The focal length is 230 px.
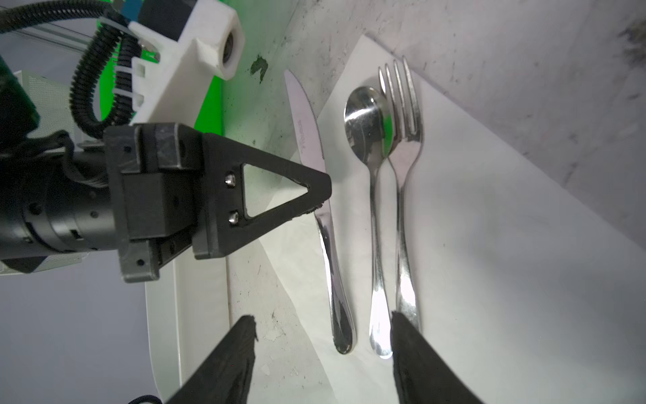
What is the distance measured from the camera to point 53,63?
0.52 m

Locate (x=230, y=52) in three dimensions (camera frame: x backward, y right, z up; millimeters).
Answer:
(-142, -56, 84)

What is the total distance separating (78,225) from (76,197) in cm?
1.3

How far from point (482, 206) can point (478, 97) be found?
51 mm

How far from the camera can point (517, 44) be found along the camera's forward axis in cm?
10.4

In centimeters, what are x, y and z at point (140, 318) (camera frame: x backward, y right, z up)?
(-60.0, -47.4, -30.5)

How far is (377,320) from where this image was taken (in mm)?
156

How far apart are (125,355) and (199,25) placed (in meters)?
0.78

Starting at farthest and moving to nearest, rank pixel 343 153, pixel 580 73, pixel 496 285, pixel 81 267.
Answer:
pixel 81 267 > pixel 343 153 > pixel 496 285 > pixel 580 73

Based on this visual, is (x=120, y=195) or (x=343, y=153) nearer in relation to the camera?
(x=120, y=195)

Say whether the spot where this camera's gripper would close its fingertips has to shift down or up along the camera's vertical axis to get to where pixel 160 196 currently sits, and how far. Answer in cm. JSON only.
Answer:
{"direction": "up", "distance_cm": 5.0}

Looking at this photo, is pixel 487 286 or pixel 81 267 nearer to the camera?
pixel 487 286

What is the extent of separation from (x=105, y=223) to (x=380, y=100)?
165 millimetres

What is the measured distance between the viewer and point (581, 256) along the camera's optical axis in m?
0.09

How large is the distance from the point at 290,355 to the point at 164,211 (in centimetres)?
19.0

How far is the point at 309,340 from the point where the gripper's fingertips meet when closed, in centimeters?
13.1

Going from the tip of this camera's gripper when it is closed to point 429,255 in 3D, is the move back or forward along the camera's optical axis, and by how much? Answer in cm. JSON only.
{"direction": "forward", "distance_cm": 3.7}

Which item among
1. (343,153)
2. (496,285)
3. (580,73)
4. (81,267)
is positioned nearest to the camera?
(580,73)

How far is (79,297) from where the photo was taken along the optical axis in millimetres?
527

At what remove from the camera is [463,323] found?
0.12m

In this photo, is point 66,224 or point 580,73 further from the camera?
point 66,224

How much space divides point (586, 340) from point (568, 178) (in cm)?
6.2

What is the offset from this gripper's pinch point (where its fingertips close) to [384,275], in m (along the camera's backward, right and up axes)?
(-0.057, 0.044, 0.001)

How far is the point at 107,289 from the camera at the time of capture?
1.836ft

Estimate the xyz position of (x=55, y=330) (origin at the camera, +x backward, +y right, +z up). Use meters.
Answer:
(-0.501, -0.585, -0.279)

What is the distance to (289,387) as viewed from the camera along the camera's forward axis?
224 mm

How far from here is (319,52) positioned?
0.18 meters
